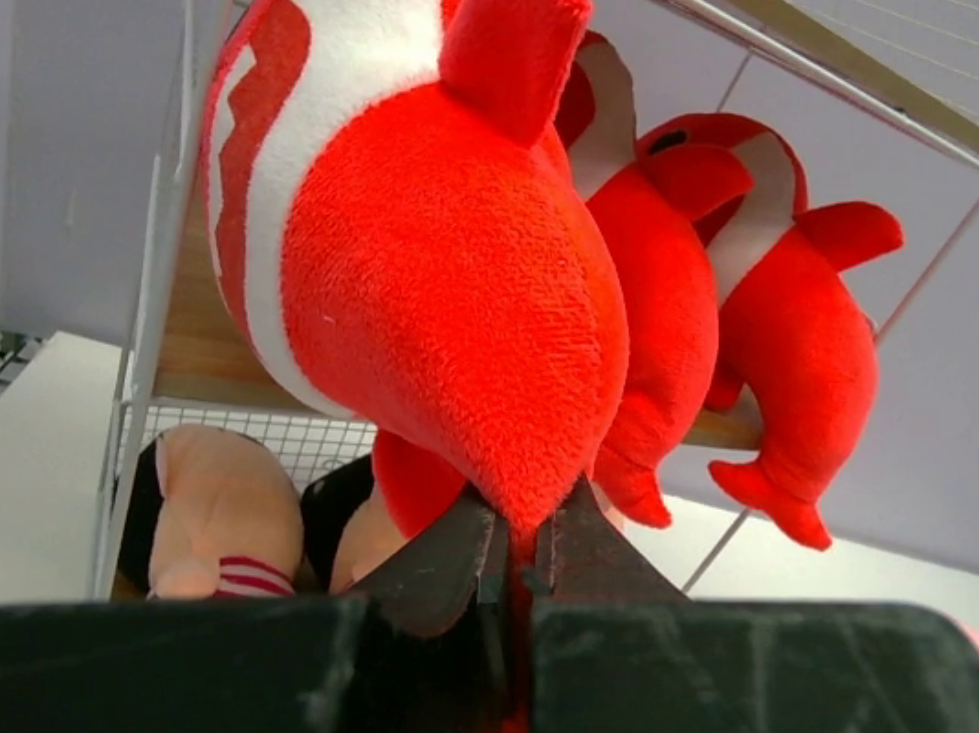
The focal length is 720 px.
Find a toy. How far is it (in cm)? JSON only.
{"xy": [796, 332], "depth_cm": 31.6}
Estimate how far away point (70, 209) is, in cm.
51.9
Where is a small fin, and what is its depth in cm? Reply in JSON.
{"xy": [514, 33], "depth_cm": 12.2}
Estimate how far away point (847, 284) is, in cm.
64.7
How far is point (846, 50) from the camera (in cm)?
23.9
